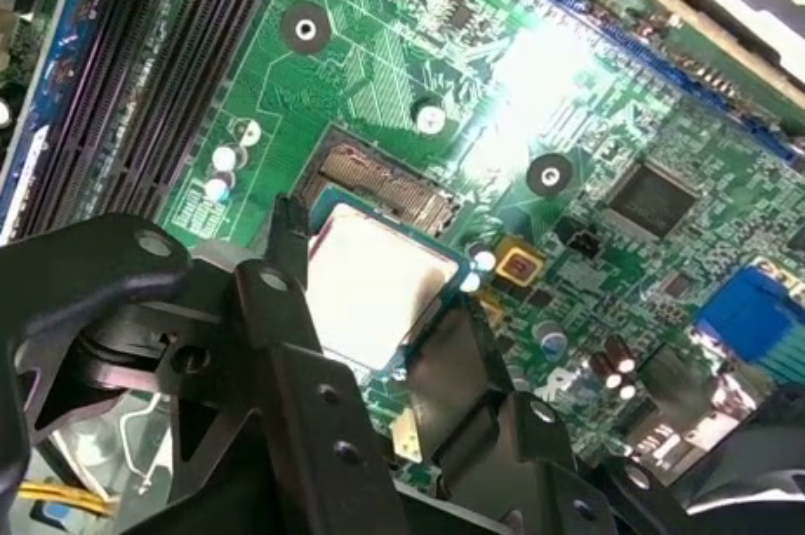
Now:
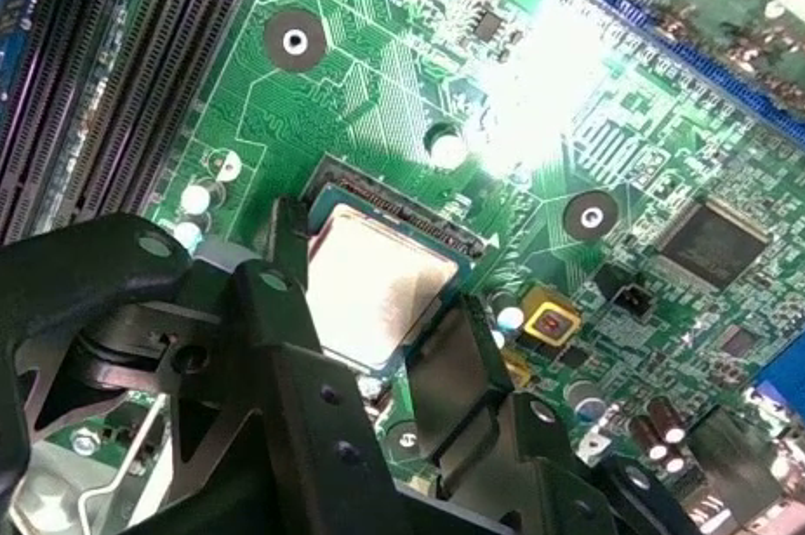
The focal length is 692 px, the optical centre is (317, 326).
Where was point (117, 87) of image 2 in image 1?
[162, 66]
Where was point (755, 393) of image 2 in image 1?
[694, 330]
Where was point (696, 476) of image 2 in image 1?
[648, 407]
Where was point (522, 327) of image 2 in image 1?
[494, 269]
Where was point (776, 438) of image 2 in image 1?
[716, 372]
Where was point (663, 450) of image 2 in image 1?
[617, 379]
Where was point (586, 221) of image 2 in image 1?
[546, 179]
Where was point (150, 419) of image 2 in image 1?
hidden
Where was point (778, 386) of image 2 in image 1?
[711, 322]
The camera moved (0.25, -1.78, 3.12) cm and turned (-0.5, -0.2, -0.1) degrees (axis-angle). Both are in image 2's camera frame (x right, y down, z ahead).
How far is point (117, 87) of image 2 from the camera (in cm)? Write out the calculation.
Match in image 1: (162, 66)
Lens distortion: small
With the camera's turn undone = (162, 66) rotated by (0.5, 0.2, 0.1) degrees = (164, 59)
Disparity in x = 164 - 117 = 47 px
Pixels from centre = 164 - 317 = -153 px
Depth = (focal length * move right - pixels from centre * move ahead) / disparity = (692 * 0.25 - (-153) * 3.12) / 47 = (173 - (-477.36)) / 47 = 650.36 / 47 = 13.8 cm
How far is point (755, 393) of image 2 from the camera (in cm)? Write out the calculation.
Match in image 1: (694, 330)
Lens distortion: small
With the camera's turn undone = (694, 330) rotated by (0.5, 0.2, 0.1) degrees = (697, 325)
Disparity in y = 325 - 393 = -68 px
Pixels from centre = 325 - 326 = -1 px
Depth = (focal length * move down - pixels from centre * move ahead) / disparity = (692 * (-1.78) - (-1) * 3.12) / (-68) = (-1231.76 - (-3.12)) / (-68) = -1228.64 / (-68) = 18.1 cm
